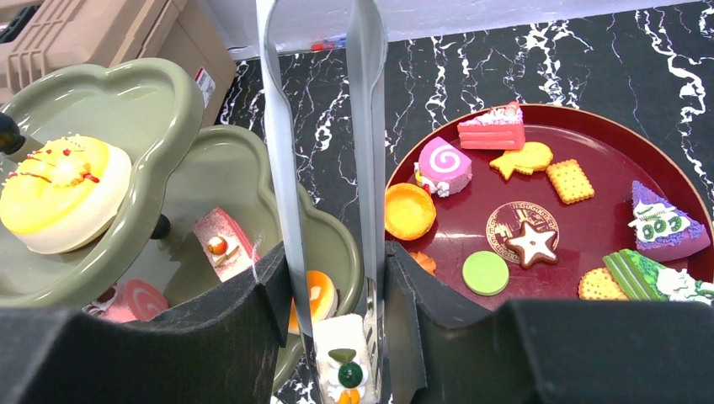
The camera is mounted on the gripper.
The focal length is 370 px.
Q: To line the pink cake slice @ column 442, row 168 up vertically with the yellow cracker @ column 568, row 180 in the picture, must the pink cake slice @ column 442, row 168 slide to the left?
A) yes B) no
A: B) no
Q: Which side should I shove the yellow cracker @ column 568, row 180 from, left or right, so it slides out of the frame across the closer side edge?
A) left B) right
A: A) left
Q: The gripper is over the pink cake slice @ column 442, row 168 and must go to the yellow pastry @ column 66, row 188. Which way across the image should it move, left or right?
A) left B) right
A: A) left
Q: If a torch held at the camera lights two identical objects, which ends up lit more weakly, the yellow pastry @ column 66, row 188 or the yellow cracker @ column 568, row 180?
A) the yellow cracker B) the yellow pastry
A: A) the yellow cracker
